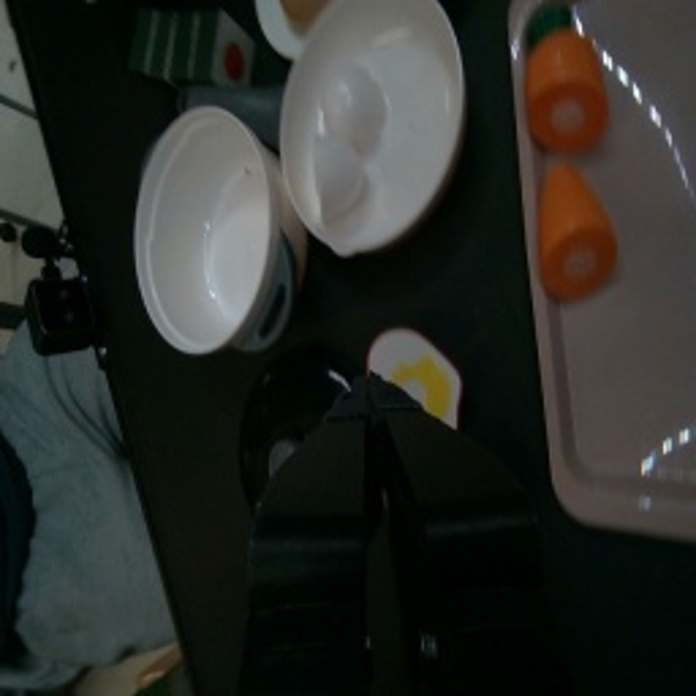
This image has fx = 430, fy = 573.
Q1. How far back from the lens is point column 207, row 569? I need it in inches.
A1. 12.9 in.

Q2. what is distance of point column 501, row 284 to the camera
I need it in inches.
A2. 9.4 in.

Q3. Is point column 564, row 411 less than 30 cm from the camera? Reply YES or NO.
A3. YES.

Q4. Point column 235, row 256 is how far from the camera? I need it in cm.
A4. 31.9 cm.

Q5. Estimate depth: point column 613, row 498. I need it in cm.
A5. 20.3 cm.

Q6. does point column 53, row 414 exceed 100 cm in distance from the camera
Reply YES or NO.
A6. NO.

